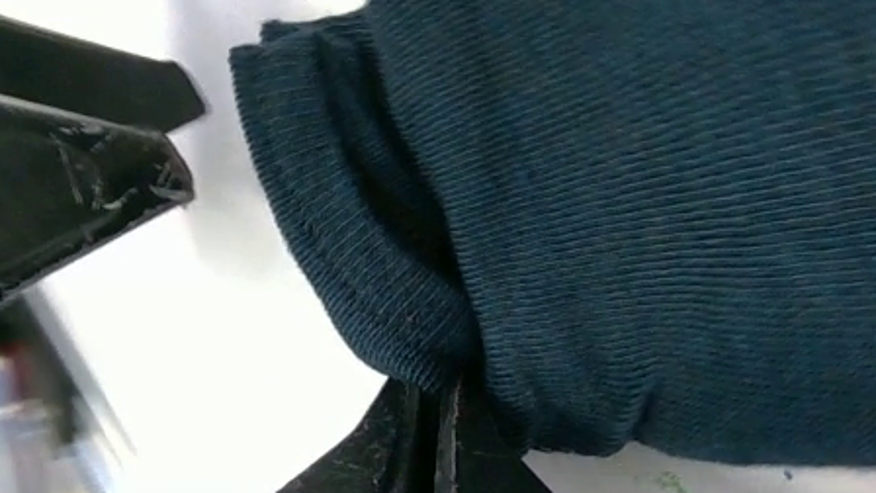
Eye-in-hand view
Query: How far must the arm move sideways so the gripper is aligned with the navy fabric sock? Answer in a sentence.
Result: In the left-right direction, the navy fabric sock is displaced from the claw by 3.1cm right.
